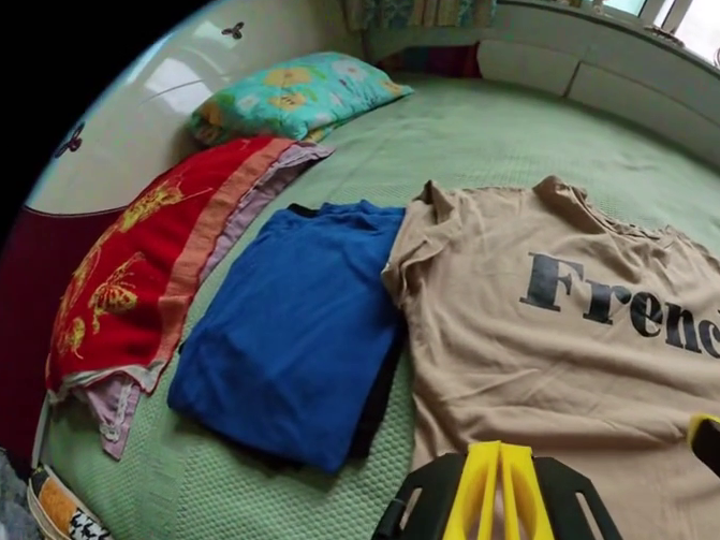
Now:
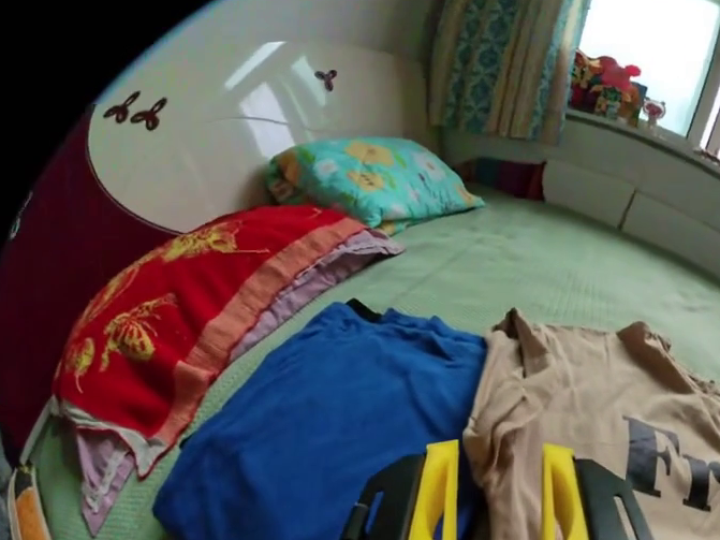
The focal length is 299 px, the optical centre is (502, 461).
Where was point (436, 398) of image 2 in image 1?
[365, 258]
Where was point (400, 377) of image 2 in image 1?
[337, 250]
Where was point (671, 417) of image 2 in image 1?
[578, 251]
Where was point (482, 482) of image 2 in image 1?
[399, 304]
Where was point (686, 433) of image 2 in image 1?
[593, 264]
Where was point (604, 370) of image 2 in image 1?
[514, 218]
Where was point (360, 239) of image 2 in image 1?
[290, 153]
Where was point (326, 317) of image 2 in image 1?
[273, 223]
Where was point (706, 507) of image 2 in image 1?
[608, 321]
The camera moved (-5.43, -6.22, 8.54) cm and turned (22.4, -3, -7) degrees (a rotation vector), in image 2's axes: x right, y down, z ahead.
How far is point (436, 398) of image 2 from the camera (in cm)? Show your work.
In image 1: (365, 258)
Lens distortion: too large to triangulate
Depth: about 24.0 cm
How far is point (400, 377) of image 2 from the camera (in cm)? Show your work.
In image 1: (337, 250)
Lens distortion: too large to triangulate
Depth: about 25.1 cm
